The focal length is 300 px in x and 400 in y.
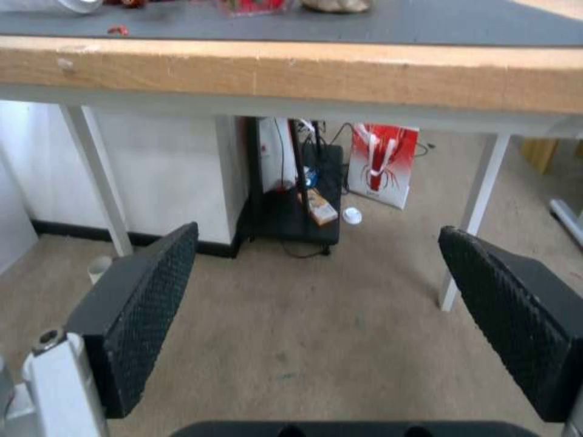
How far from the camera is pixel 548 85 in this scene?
163 millimetres

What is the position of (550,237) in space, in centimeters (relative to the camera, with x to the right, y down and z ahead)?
(110.9, 5.4, 124.5)

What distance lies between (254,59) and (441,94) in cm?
11.8

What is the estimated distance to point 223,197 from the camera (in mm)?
1069

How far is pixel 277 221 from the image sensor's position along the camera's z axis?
1213 millimetres

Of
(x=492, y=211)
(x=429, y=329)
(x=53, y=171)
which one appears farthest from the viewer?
(x=492, y=211)

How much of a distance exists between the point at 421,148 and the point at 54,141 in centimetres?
186.7

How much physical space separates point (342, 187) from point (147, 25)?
4.170 ft

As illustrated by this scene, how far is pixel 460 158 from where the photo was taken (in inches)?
69.09

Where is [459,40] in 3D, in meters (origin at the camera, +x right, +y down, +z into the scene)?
(0.115, -0.092, 0.199)

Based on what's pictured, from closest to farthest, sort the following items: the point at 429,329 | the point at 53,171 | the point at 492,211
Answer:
the point at 429,329 < the point at 53,171 < the point at 492,211

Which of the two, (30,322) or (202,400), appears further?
(30,322)

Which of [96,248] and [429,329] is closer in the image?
[429,329]

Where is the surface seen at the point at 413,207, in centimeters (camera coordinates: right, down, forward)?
(58.7, -4.6, 141.6)

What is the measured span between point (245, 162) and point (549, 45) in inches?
44.33

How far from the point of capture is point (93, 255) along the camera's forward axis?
1210 millimetres

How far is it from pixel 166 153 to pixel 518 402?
120.2 centimetres

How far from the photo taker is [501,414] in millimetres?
764

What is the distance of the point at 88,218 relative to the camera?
4.054 ft

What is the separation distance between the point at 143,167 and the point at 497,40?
1106mm

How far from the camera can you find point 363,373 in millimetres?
851

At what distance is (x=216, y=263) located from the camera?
1169mm

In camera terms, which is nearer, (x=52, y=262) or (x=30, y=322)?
(x=30, y=322)
